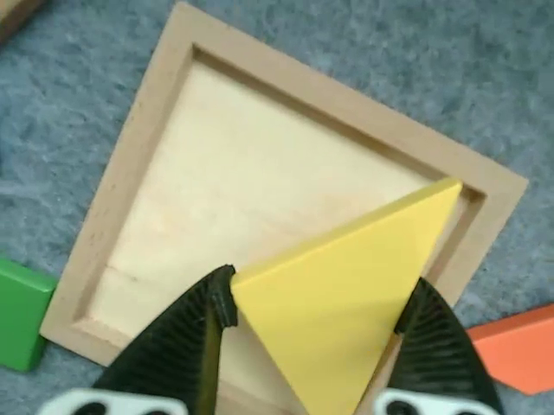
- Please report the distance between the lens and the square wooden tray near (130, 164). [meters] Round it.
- About 0.12 m.
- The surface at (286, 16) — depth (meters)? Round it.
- Somewhere near 0.13 m.
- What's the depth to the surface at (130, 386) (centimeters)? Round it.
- It's 8 cm away.
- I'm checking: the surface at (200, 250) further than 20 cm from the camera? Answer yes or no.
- No
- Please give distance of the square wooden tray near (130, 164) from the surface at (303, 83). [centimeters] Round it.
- The distance is about 6 cm.
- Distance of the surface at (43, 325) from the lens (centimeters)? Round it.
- Looks like 14 cm.
